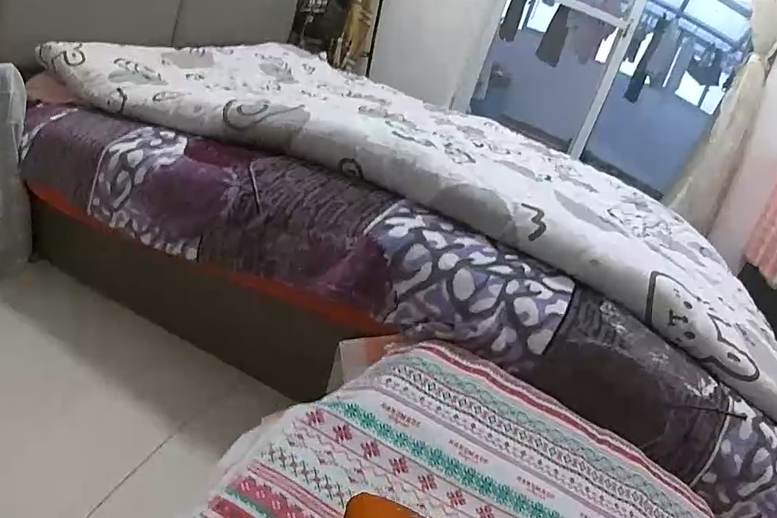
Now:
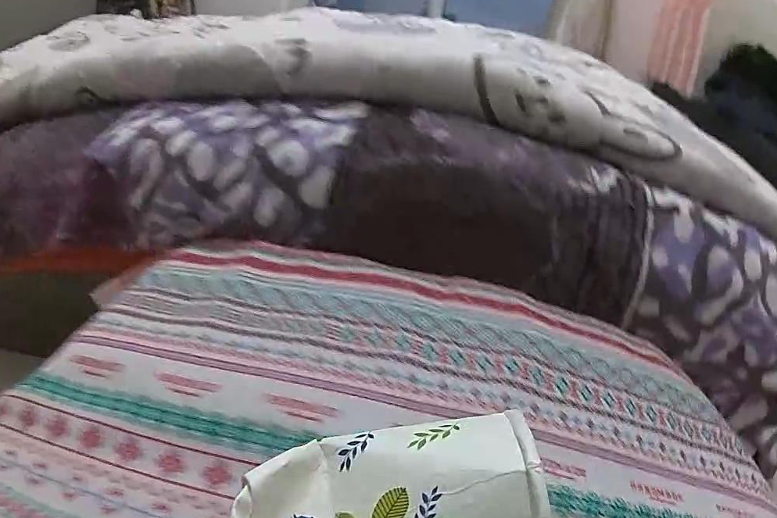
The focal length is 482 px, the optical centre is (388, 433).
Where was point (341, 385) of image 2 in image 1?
[554, 482]
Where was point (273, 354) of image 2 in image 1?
[514, 450]
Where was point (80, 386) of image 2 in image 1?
[389, 427]
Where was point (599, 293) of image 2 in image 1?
[683, 461]
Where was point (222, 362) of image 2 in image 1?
[487, 446]
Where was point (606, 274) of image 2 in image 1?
[691, 450]
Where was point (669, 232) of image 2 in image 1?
[736, 432]
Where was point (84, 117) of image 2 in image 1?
[348, 187]
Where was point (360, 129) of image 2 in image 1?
[570, 304]
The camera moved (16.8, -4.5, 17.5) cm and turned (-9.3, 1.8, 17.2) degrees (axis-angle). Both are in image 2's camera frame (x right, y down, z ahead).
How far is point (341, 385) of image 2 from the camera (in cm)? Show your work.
Match in image 1: (554, 482)
Lens distortion: too large to triangulate
Depth ≈ 27.6 cm
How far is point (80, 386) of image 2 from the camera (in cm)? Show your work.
Match in image 1: (389, 427)
Lens distortion: too large to triangulate
Depth ≈ 26.0 cm
